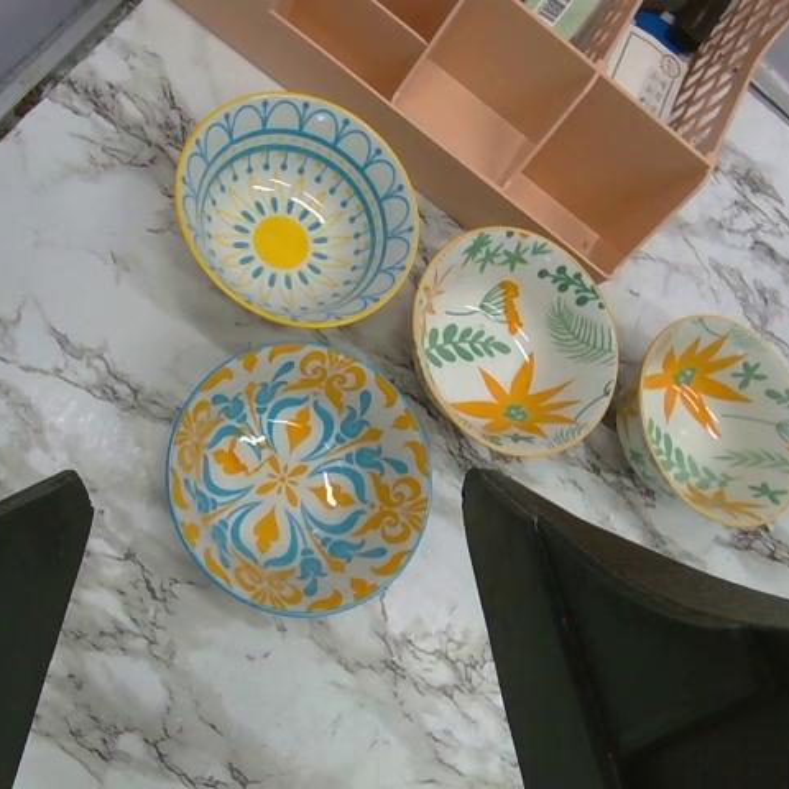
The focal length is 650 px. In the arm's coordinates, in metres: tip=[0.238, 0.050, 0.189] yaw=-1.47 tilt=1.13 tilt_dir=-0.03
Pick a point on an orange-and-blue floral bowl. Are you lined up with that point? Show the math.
Orange-and-blue floral bowl: at (299, 477)
Going straight down, the gripper lands at: (203, 518)
Gap right in the image ≈ 0.053 m
Gap up in the image ≈ 0.024 m
Image right, in the arm's axes = (cos(yaw), sin(yaw)) = (cos(-1.47), sin(-1.47)) = (0.101, -0.995)
Image up, in the arm's axes = (-sin(yaw), cos(yaw)) = (0.995, 0.101)
Move = gap right × image right + gap up × image up = 0.053 × (0.101, -0.995) + 0.024 × (0.995, 0.101) = (0.029, -0.050) m
Goal = tip + move = (0.238, 0.050) + (0.029, -0.050) = (0.267, 0.000) m
Distance to move = √(0.029² + (-0.050)²) = 0.058 m
Lined up (within 0.02 m)? 0.058 ≥ 0.02, so no
